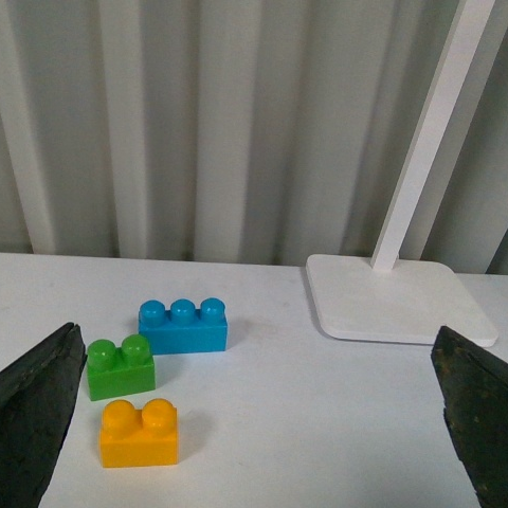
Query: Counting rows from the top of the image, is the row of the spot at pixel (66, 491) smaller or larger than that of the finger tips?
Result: The row number is larger for the spot at pixel (66, 491).
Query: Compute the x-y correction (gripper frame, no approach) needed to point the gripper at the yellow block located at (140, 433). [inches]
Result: It's 2.7 inches to the left and 8.9 inches down in the gripper's frame.
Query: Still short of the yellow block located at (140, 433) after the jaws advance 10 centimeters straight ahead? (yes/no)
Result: yes
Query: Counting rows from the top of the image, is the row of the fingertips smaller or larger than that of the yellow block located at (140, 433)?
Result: The row number is smaller for the fingertips.
